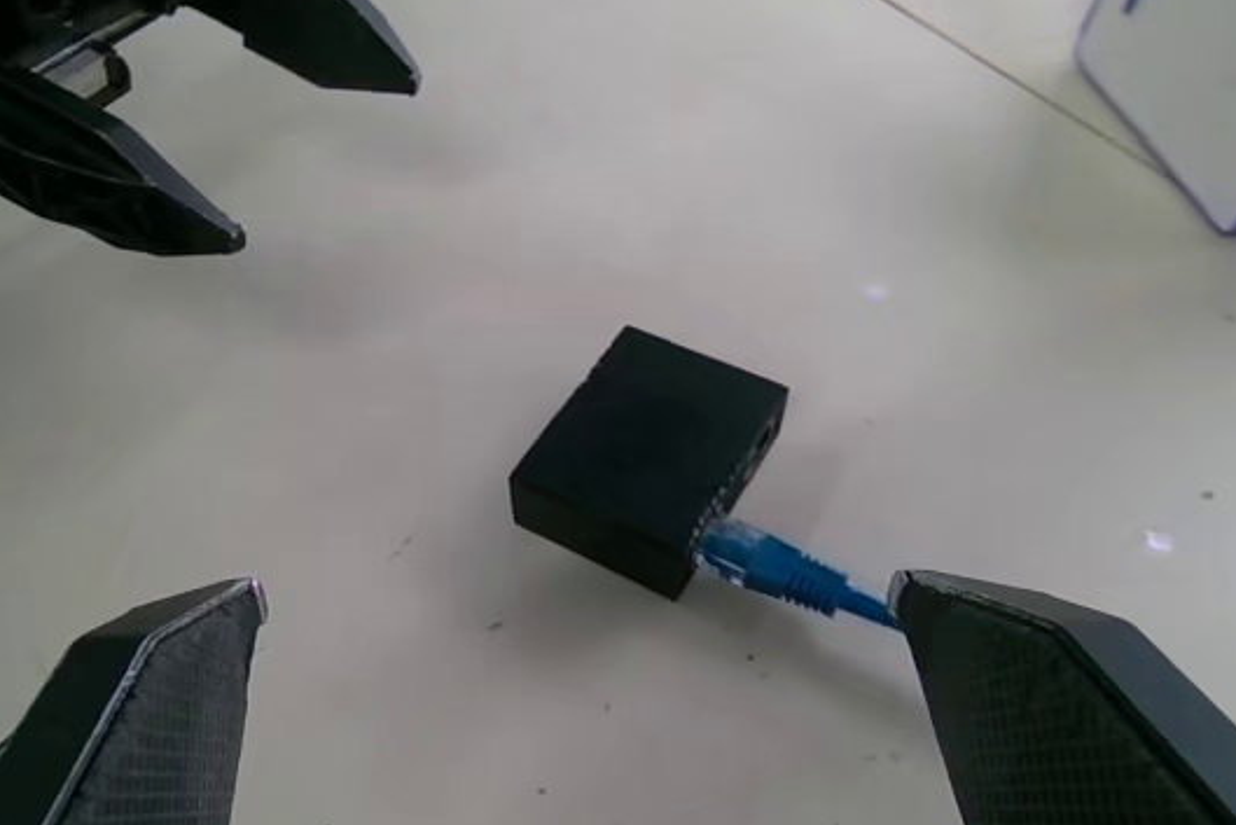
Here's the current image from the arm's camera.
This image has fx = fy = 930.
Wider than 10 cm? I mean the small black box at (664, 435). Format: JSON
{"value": false}
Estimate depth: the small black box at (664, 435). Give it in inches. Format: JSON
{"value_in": 7.9}
